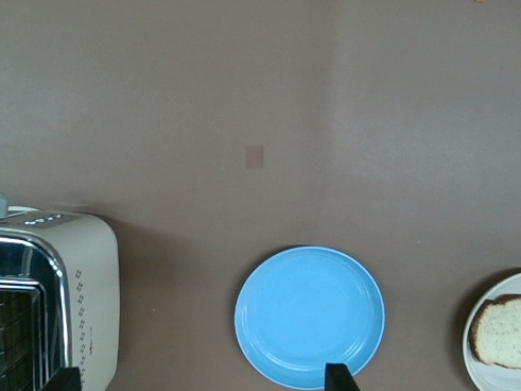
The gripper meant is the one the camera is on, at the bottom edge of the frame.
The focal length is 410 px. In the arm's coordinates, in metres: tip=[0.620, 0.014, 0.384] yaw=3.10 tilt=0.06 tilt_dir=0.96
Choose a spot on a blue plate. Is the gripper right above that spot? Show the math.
Blue plate: pixel (310, 309)
Going straight down, the gripper lands at: (234, 225)
Error right in the picture ~ 0.101 m
Error up in the picture ~ -0.115 m
Picture right, in the arm's axes = (cos(yaw), sin(yaw)) = (cos(3.10), sin(3.10)) = (-0.999, 0.042)
Picture up, in the arm's axes = (-sin(yaw), cos(yaw)) = (-0.042, -0.999)
Move = error right * picture right + error up * picture up = 0.101 * (-0.999, 0.042) + (-0.115) * (-0.042, -0.999) = (-0.096, 0.119) m
Target = tip + move = (0.620, 0.014) + (-0.096, 0.119) = (0.524, 0.133) m
Distance to move = sqrt((-0.096)**2 + 0.119**2) = 0.153 m
Lined up (within 0.02 m)? 0.153 >= 0.02, so no
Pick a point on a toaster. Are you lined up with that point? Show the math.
Toaster: pixel (36, 270)
Going straight down, the gripper lands at: (234, 225)
Error right in the picture ~ -0.178 m
Error up in the picture ~ -0.011 m
Picture right, in the arm's axes = (cos(yaw), sin(yaw)) = (cos(3.10), sin(3.10)) = (-0.999, 0.042)
Picture up, in the arm's axes = (-sin(yaw), cos(yaw)) = (-0.042, -0.999)
Move = error right * picture right + error up * picture up = -0.178 * (-0.999, 0.042) + (-0.011) * (-0.042, -0.999) = (0.178, 0.004) m
Target = tip + move = (0.620, 0.014) + (0.178, 0.004) = (0.798, 0.018) m
Distance to move = sqrt(0.178**2 + 0.004**2) = 0.178 m
Lined up (within 0.02 m)? 0.178 >= 0.02, so no
